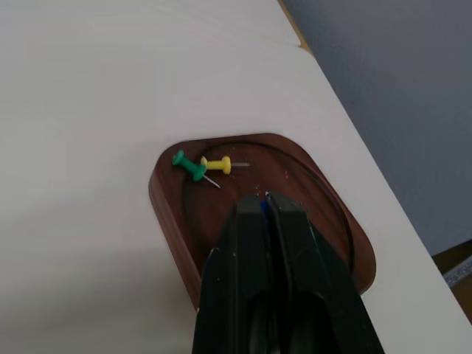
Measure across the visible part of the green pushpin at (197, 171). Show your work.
Actual size ≈ 2.5 cm
Endpoints: (175, 154), (218, 187)
Apparent size = √((218 − 175)² + (187 − 154)²) = 54 px
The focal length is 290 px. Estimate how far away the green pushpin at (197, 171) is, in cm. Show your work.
Distance = focal length × actual size ÷ apparent size = 290 × 2.5 ÷ 54 = 13.4 cm
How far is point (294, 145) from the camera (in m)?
0.189
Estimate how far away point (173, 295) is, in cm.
10.8
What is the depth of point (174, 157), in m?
0.131
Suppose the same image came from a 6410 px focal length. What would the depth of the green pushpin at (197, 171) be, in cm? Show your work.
Distance = focal length × actual size ÷ apparent size = 6410 × 2.5 ÷ 54 = 296.8 cm
